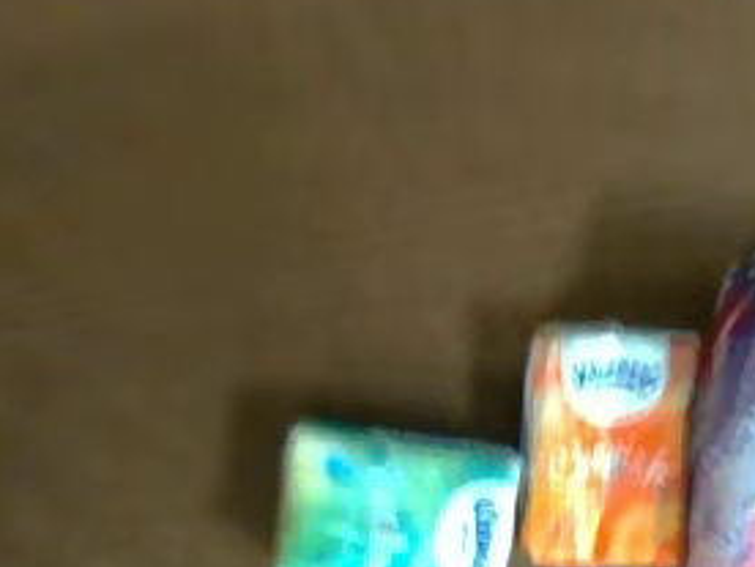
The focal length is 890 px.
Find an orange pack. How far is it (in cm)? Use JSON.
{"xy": [608, 373], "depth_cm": 28.2}
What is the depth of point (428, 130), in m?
0.30
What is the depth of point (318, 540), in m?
0.28
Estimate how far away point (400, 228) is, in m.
0.30
